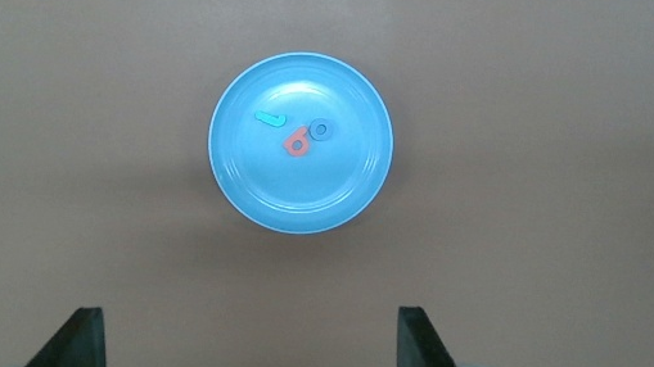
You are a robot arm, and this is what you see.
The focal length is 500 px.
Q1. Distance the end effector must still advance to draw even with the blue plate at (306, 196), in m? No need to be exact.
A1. 0.39

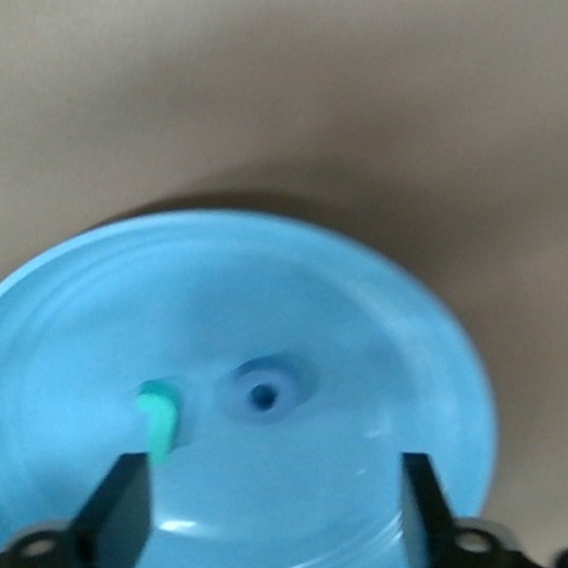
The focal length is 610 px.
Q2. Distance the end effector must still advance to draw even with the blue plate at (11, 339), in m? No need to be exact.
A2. 0.04

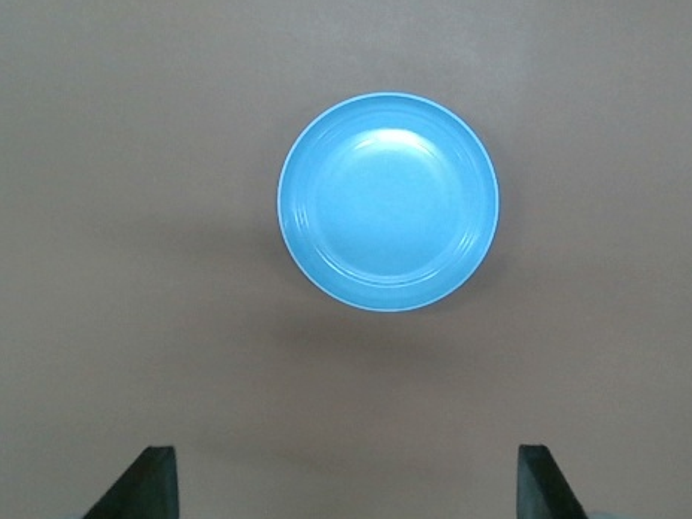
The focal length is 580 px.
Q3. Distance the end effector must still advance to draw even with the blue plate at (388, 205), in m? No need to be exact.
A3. 0.38

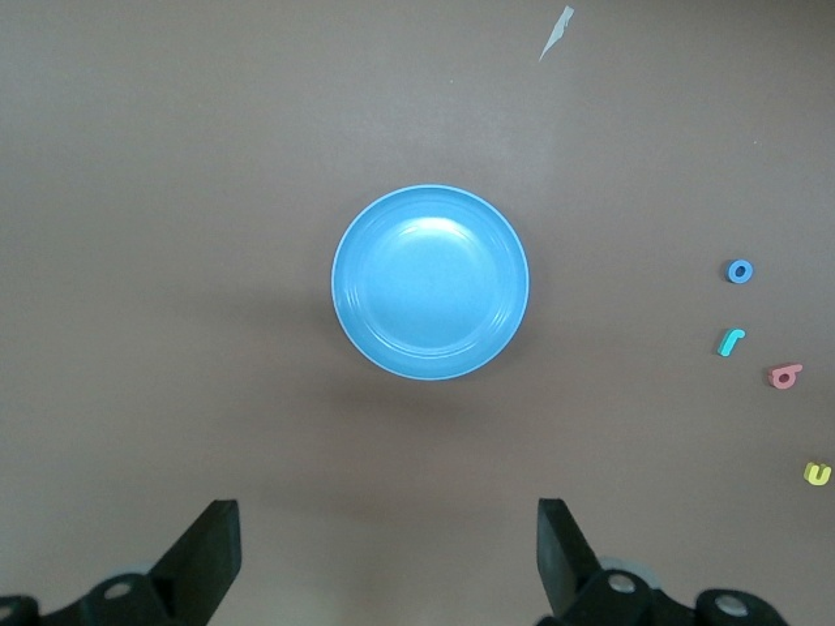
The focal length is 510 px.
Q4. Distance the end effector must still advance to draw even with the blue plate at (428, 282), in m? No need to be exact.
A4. 0.37

